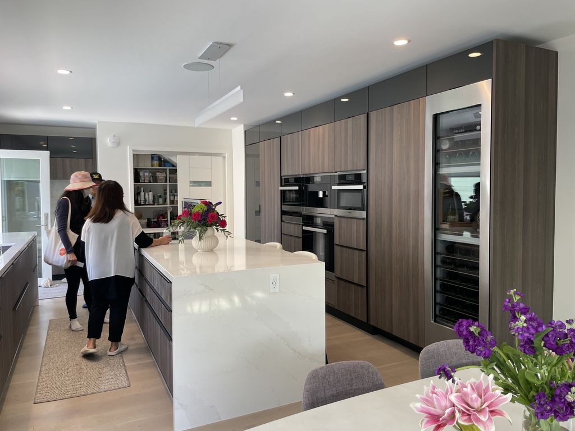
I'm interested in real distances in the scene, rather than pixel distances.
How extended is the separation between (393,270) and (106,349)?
8.42ft

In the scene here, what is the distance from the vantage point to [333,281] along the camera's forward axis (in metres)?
4.68

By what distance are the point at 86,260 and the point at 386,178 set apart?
2.57 metres

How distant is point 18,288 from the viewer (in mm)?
3744

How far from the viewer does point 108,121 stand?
6457 mm

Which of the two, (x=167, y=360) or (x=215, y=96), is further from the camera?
(x=215, y=96)

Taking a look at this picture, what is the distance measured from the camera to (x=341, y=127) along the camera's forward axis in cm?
438

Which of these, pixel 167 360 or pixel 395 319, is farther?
pixel 395 319

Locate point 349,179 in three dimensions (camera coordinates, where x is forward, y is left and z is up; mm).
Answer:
(4328, -617, 355)

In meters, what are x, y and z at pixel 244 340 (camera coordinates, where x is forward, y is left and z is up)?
(2.64, 0.26, -0.76)

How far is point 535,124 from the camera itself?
117 inches

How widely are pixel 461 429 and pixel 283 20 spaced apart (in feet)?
7.78

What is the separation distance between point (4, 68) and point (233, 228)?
4281 mm

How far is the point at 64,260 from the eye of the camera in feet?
13.5

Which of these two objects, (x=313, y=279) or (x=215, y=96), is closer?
(x=313, y=279)

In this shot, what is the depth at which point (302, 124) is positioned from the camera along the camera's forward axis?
5.14 metres

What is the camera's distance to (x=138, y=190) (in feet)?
26.0

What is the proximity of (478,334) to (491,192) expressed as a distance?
219 centimetres

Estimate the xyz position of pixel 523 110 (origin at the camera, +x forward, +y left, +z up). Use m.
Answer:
(2.91, -1.57, 0.70)

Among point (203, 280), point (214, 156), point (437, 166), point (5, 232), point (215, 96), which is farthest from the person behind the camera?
point (214, 156)

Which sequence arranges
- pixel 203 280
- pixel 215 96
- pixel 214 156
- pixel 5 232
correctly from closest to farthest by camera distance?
1. pixel 203 280
2. pixel 215 96
3. pixel 5 232
4. pixel 214 156

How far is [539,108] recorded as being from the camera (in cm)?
298

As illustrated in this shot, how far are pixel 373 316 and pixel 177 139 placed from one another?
4435mm
